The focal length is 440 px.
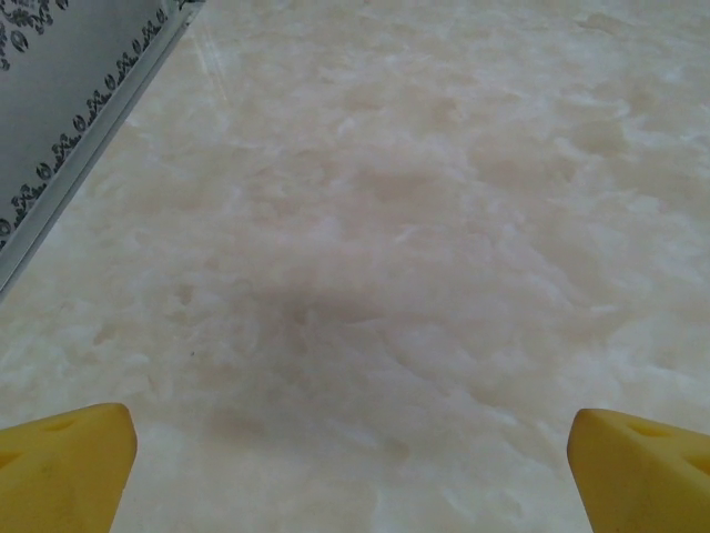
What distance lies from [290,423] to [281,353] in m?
0.037

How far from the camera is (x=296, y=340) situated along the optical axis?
9.35 inches

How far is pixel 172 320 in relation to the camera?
0.247 meters

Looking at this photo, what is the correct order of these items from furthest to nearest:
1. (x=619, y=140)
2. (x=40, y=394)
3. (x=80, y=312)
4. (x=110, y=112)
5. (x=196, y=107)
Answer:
(x=110, y=112) > (x=196, y=107) > (x=619, y=140) > (x=80, y=312) > (x=40, y=394)

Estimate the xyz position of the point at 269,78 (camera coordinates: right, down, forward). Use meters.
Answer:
(-0.064, -0.157, 0.356)

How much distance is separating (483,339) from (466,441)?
0.177ft

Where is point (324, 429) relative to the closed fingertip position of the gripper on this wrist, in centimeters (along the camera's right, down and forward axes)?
(-1.2, 4.3, 11.9)

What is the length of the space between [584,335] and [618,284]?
0.134 ft

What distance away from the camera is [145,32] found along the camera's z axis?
1.471 ft

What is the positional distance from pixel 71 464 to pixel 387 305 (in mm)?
185

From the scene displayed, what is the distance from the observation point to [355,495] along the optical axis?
0.197 m

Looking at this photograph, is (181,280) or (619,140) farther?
(619,140)

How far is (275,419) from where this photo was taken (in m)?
0.216

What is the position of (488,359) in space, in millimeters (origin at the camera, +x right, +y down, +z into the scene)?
(73, 46, 227)

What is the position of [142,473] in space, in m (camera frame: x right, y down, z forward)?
(-0.098, 0.097, 0.206)

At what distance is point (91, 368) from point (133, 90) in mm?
279

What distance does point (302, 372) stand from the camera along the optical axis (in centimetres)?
22.8

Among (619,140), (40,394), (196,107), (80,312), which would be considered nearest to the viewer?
(40,394)

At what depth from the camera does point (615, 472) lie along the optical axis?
0.261 ft

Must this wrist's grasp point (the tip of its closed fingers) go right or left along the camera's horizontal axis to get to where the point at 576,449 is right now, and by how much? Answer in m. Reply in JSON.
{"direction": "right", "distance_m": 0.048}

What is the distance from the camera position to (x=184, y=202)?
0.956 ft

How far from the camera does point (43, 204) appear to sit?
32.2cm

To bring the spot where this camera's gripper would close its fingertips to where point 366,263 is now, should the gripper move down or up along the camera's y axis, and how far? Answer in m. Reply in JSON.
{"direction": "up", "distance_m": 0.038}

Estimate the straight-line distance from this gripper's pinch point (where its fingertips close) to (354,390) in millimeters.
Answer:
131

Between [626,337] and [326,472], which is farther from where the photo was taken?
[626,337]

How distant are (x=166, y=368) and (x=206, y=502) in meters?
0.072
